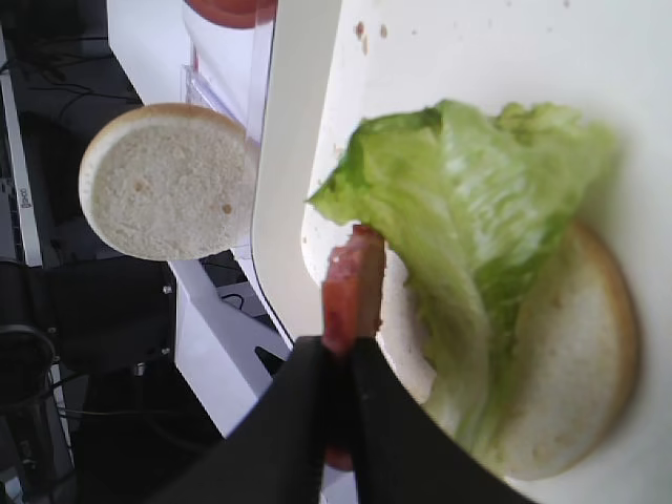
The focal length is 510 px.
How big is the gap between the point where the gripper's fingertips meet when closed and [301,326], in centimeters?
12.3

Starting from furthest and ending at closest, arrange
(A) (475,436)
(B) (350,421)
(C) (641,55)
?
(A) (475,436)
(C) (641,55)
(B) (350,421)

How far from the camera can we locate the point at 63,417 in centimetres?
49.7

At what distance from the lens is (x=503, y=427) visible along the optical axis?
0.141 metres

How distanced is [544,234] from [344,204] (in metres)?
0.049

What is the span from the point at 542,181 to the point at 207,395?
0.419 meters

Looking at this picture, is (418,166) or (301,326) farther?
(301,326)

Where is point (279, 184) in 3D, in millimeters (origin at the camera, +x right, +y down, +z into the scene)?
(-28, -25, 246)

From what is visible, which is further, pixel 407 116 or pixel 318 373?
pixel 407 116

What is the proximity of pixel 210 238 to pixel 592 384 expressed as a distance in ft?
0.721

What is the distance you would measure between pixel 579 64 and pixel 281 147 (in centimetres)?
13.9

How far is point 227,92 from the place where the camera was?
0.326m

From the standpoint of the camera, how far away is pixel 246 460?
71mm

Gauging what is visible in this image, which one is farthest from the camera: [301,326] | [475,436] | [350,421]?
[301,326]

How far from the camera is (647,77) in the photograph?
11.1cm

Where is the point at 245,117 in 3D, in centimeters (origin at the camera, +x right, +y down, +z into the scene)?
(-5.6, -7.1, 30.7)

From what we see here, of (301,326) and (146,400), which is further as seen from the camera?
(146,400)

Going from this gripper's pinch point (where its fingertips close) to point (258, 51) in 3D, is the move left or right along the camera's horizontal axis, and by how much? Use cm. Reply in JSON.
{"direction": "left", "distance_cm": 3.3}

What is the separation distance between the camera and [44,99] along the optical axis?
153.2 cm

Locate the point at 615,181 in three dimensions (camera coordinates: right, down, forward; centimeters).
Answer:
(6.4, -1.3, 11.9)

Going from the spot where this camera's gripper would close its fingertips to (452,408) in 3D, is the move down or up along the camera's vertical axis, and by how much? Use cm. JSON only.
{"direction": "down", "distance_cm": 1.8}

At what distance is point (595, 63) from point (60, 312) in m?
0.391

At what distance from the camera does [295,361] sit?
0.104 meters

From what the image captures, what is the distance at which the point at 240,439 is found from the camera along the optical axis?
76 mm

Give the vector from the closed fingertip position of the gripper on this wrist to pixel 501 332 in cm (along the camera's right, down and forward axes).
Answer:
(3.8, -1.1, 0.0)

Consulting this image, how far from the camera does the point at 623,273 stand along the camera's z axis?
0.120 meters

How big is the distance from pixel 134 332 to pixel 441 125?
378mm
